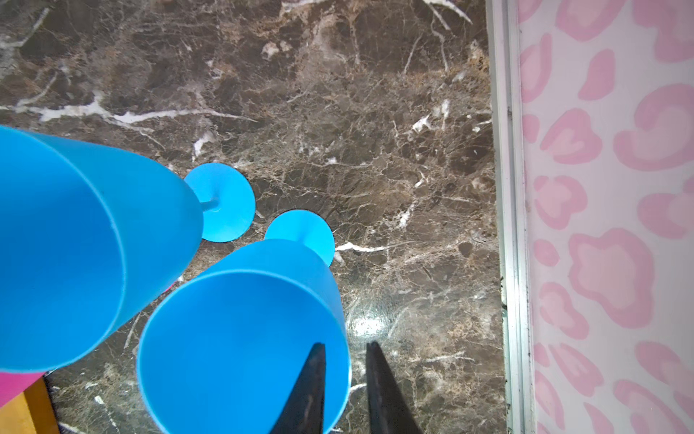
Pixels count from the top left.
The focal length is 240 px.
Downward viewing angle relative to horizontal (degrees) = 80 deg
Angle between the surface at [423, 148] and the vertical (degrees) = 90 deg
